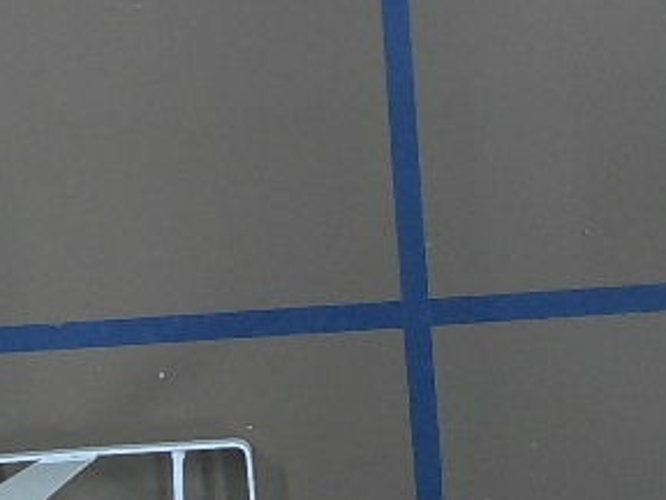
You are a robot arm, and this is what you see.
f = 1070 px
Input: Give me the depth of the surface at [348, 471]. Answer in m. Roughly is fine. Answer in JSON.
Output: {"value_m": 0.40}
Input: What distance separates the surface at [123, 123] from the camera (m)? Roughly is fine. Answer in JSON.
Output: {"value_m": 0.40}
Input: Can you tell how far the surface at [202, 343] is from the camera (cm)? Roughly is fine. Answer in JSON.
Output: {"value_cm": 40}
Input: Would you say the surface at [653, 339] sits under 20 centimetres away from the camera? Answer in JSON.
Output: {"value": false}
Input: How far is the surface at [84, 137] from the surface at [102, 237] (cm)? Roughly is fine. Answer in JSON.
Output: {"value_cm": 4}
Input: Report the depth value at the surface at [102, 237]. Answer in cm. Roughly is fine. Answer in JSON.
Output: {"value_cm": 40}
